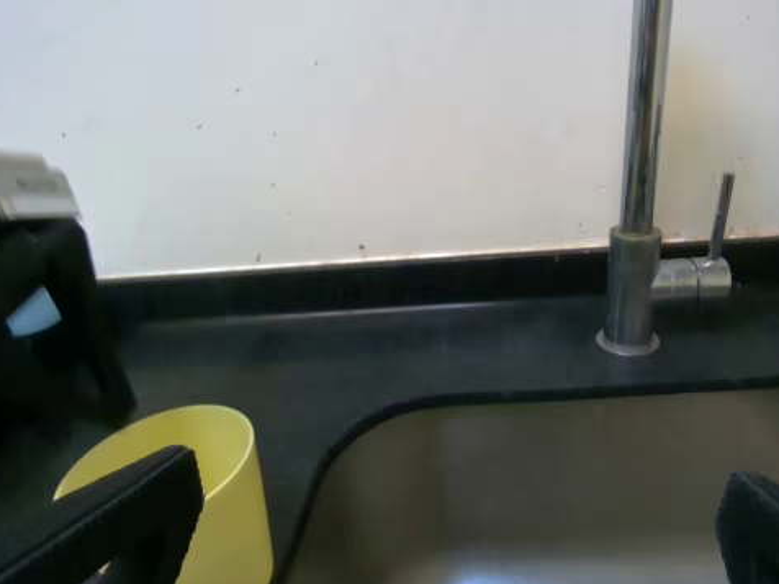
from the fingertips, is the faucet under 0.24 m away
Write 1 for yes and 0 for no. 0
